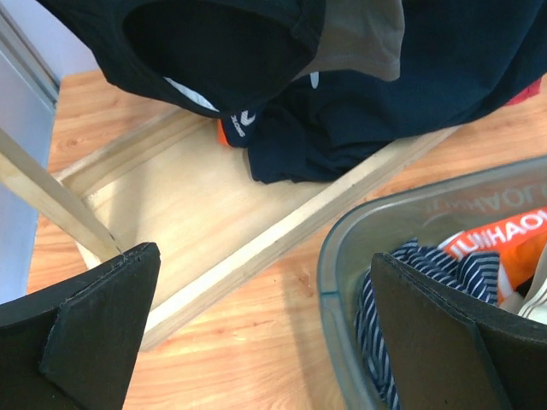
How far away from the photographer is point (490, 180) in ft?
1.21

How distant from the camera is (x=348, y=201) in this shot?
1.385 ft

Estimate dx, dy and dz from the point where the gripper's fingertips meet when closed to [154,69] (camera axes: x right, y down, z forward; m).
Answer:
(-0.087, -0.123, 0.130)

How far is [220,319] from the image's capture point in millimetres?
389

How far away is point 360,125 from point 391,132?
1.27 inches

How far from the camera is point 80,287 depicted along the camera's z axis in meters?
0.09

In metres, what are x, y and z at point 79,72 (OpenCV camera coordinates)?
(-0.325, -0.223, 0.609)

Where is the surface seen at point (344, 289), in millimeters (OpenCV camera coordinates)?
(66, 78, 340)

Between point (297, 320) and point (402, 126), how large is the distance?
0.737ft

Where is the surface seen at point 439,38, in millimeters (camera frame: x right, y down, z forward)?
(158, -159, 354)

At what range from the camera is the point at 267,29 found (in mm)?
217

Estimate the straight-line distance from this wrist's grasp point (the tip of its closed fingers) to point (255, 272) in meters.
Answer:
0.26

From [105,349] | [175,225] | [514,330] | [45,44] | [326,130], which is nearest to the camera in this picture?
[514,330]

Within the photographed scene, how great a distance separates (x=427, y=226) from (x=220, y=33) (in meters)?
0.28

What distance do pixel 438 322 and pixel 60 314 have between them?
8.8cm

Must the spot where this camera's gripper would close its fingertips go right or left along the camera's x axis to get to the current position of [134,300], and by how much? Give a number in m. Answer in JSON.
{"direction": "left", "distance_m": 0.043}

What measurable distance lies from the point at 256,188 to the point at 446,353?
1.250 feet

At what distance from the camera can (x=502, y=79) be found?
13.47 inches

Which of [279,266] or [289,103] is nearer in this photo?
[279,266]

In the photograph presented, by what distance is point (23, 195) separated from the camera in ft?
0.87

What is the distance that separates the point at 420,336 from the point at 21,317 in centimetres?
9.6

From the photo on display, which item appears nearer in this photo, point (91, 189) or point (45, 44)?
point (91, 189)

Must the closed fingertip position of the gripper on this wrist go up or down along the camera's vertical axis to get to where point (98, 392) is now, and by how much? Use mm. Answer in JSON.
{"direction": "down", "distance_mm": 30}

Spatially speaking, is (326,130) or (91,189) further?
(91,189)

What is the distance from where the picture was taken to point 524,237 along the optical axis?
0.38 metres

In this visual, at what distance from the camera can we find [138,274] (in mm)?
125

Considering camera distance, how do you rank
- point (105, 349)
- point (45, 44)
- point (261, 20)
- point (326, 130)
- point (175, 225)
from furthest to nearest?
point (45, 44) → point (175, 225) → point (326, 130) → point (261, 20) → point (105, 349)
